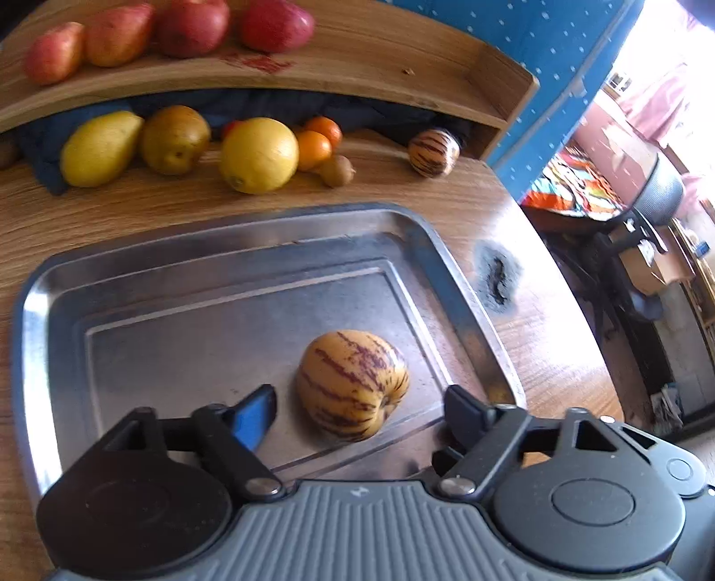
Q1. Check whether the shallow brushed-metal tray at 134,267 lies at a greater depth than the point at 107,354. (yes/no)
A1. yes

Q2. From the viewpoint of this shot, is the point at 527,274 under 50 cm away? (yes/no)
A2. yes

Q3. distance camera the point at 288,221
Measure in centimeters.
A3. 20.7

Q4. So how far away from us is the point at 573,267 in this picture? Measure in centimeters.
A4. 150.0

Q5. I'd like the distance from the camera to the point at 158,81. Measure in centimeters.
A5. 17.0

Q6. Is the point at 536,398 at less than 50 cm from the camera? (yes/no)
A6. yes

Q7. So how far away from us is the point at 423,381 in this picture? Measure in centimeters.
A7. 19.9

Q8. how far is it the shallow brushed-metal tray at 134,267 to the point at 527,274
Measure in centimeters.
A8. 31.9

